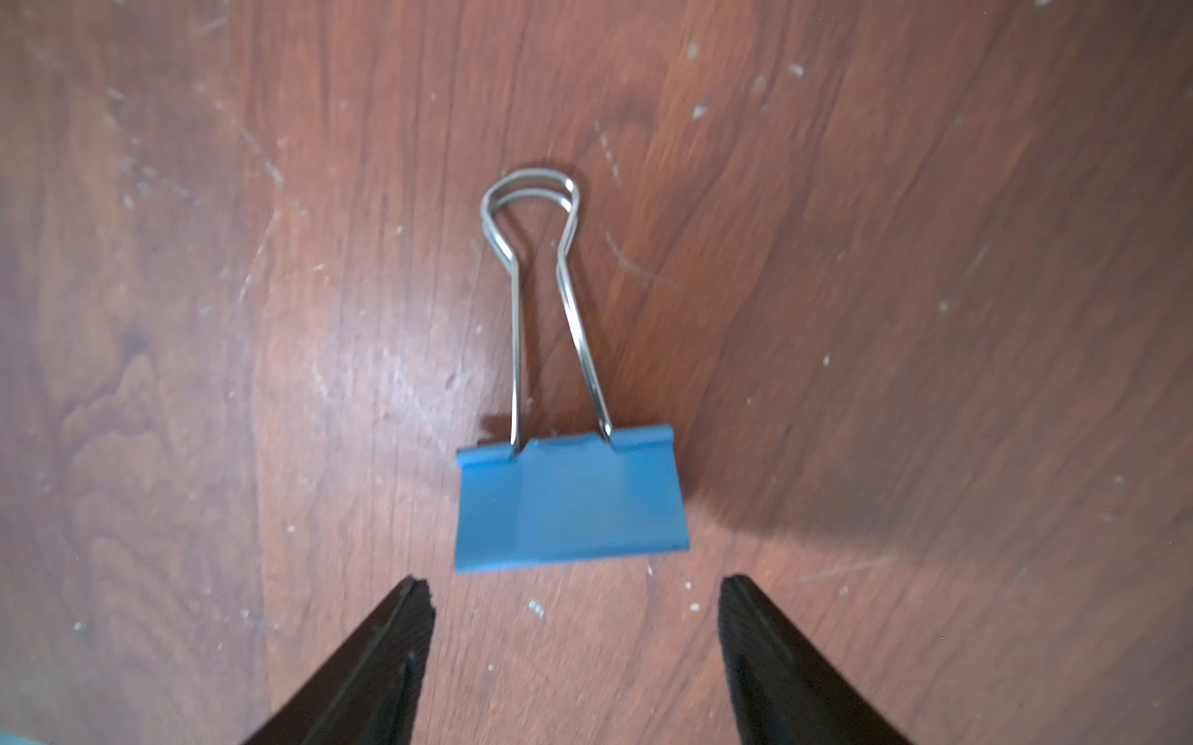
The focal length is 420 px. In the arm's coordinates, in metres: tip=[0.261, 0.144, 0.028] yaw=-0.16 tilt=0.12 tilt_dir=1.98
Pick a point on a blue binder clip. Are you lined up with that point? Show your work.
Blue binder clip: pixel (578, 498)
Where the gripper would land: (586, 536)
Offset right in the image ≈ -0.001 m
Offset up in the image ≈ 0.023 m
Image right, in the arm's axes = (cos(yaw), sin(yaw)) = (cos(-0.16), sin(-0.16)) = (0.987, -0.159)
Image up, in the arm's axes = (-sin(yaw), cos(yaw)) = (0.159, 0.987)
Move = offset right × image right + offset up × image up = -0.001 × (0.987, -0.159) + 0.023 × (0.159, 0.987) = (0.003, 0.023) m
New position = tip + move = (0.261, 0.144) + (0.003, 0.023) = (0.264, 0.167) m
Length of the move = √(0.003² + 0.023²) = 0.023 m
Lined up (within 0.02 m)? 0.023 ≥ 0.02, so no
